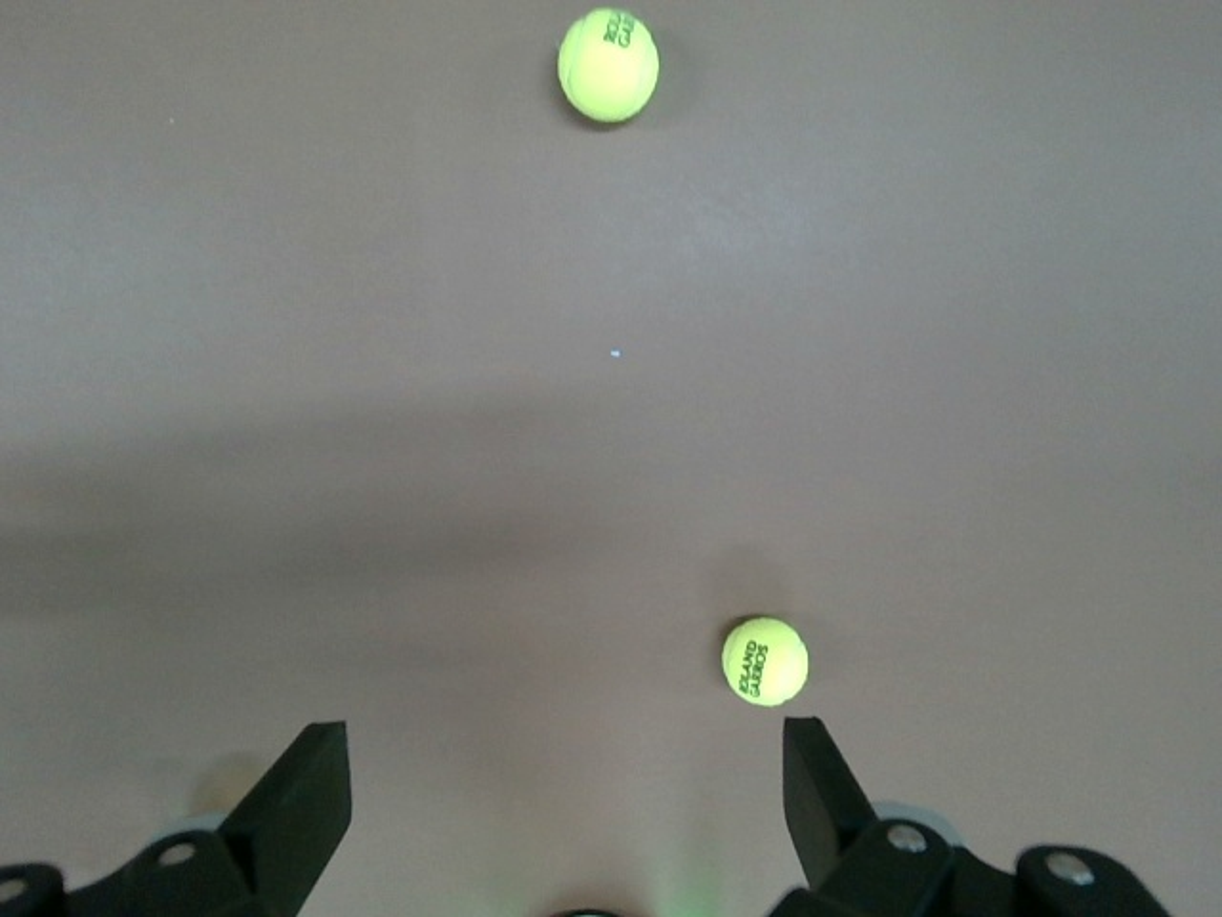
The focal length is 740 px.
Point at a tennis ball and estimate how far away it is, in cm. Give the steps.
Position in the image: (608, 52)
Opposite edges: (558, 64), (657, 64)
Apparent size = 657 − 558 = 99 px
True size ≈ 6.7 cm
Depth = focal length × true size ÷ apparent size = 740 × 6.7 ÷ 99 = 50.1 cm
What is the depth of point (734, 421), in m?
0.59
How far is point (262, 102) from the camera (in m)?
0.53
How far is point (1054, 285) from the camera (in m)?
0.57
